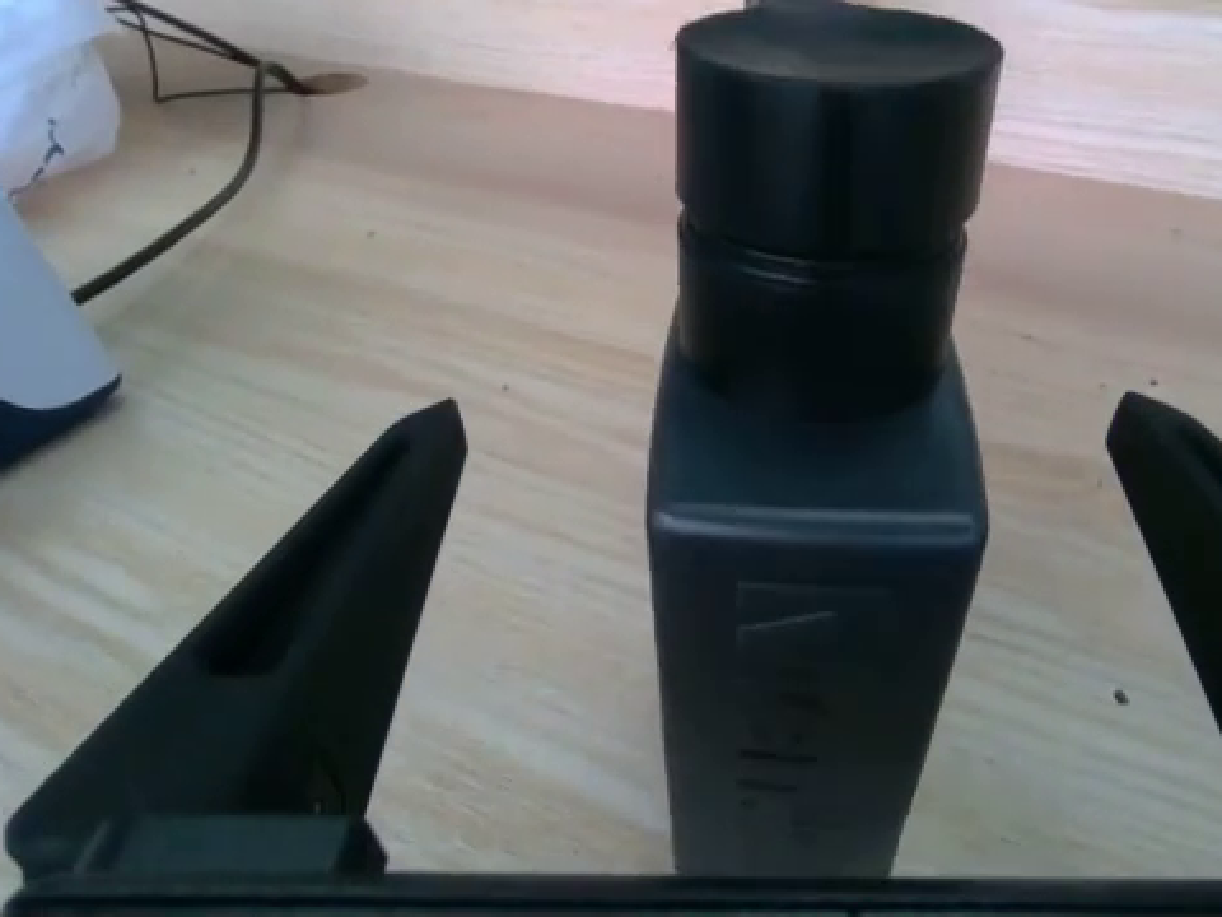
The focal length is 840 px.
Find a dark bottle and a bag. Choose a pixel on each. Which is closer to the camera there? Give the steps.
Dark bottle: pixel (818, 510), depth ~ 7.9 cm
Bag: pixel (19, 103), depth ~ 36.3 cm
Compare the depths: 7.9 < 36.3
Closer: dark bottle
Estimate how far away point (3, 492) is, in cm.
23.7
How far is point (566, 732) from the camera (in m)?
0.174
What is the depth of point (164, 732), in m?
0.069
